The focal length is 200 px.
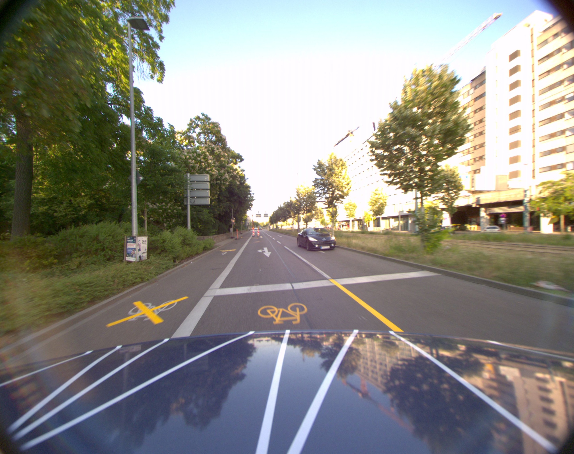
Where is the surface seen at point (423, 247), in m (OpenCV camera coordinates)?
(5.36, 0.73, 7.98)

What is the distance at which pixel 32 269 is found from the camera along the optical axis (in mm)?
5967

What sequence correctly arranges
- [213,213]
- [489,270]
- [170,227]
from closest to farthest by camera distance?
[489,270] → [170,227] → [213,213]

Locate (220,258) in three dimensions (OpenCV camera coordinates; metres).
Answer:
(-3.74, 1.62, 11.21)

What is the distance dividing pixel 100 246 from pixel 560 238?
78.7 feet

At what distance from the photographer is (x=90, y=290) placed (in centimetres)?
450

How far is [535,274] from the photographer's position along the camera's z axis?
453cm

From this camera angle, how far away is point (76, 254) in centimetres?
657

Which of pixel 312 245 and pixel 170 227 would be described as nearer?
pixel 312 245

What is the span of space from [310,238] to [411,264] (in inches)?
226

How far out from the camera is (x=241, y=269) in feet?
26.2

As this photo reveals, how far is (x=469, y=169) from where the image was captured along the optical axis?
158 feet

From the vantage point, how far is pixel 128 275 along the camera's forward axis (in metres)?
5.76

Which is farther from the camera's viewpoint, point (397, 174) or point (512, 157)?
point (512, 157)

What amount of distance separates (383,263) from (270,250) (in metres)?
7.60

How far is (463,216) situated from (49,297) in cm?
6792

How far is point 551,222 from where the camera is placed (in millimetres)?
25899

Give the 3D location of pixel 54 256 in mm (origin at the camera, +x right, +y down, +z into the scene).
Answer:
(-7451, 854, 6437)

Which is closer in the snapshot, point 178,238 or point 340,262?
point 340,262

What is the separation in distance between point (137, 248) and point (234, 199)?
76.0 ft

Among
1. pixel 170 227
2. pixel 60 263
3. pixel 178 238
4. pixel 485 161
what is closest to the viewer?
pixel 60 263

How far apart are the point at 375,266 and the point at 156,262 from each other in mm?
8222

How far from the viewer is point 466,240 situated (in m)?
16.2
